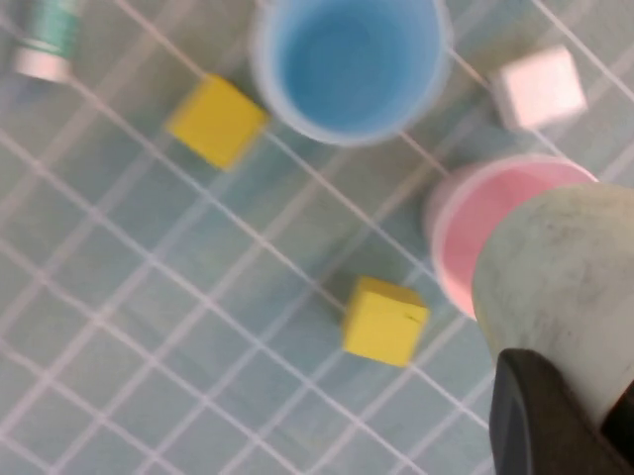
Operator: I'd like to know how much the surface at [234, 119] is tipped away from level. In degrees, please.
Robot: Approx. 3°
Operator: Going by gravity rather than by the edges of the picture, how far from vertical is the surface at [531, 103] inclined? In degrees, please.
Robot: Approx. 86°
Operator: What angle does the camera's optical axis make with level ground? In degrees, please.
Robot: Approx. 81°
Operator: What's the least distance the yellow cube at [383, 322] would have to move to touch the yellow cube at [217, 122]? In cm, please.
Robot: Approx. 9.1 centimetres
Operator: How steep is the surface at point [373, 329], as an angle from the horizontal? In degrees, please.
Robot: Approx. 1°
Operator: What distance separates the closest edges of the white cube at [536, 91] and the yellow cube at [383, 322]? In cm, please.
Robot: Approx. 9.9 centimetres
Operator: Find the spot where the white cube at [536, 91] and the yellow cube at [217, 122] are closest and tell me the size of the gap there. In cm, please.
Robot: Approx. 11.7 centimetres
